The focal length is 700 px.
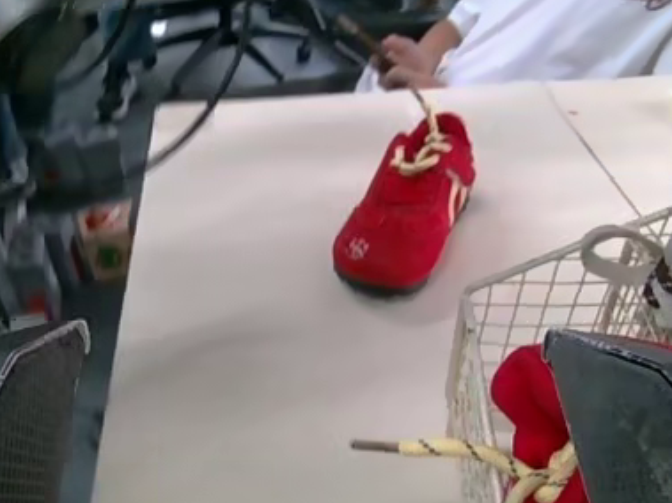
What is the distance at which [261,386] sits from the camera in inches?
15.73

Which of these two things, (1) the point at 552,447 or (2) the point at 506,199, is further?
(2) the point at 506,199

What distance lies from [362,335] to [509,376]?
8.68 inches

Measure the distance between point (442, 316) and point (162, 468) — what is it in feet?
0.643

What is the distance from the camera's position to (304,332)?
1.433 feet

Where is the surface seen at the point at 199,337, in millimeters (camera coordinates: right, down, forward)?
(-88, 54, 435)

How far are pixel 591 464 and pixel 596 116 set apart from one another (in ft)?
2.009

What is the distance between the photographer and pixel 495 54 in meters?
1.021

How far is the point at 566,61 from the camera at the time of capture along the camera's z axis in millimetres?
959

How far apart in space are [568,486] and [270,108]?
54.1 centimetres

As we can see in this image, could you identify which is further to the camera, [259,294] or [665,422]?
[259,294]

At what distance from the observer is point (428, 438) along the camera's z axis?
1.198 feet

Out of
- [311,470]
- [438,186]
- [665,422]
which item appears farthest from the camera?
[438,186]

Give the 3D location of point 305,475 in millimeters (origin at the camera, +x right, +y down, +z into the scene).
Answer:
(-16, 113, 348)

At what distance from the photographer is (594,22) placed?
0.942 m

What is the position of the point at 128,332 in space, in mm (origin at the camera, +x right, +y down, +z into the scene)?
(-135, 51, 440)

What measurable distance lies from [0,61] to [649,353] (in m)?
0.365

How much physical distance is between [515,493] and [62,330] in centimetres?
16.0

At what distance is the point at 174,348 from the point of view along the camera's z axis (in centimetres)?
42.8

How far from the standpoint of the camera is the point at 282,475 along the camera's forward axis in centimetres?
34.8

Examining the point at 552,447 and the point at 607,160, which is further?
the point at 607,160

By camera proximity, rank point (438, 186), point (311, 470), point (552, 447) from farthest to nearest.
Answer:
point (438, 186)
point (311, 470)
point (552, 447)

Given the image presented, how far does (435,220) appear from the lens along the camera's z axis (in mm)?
469
